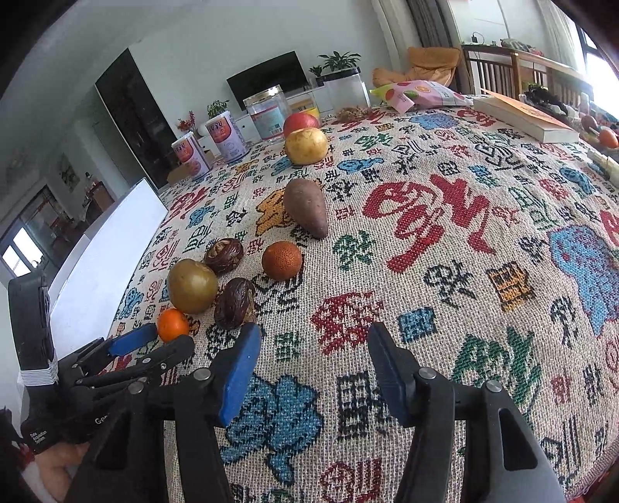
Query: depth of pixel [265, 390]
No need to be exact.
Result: about 14 centimeters
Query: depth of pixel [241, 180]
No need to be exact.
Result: about 39 centimeters
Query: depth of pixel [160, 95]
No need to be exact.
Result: about 200 centimeters
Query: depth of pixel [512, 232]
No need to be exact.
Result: about 14 centimeters
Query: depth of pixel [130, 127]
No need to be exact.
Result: about 218 centimeters
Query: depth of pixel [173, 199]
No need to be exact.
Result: about 51 centimeters
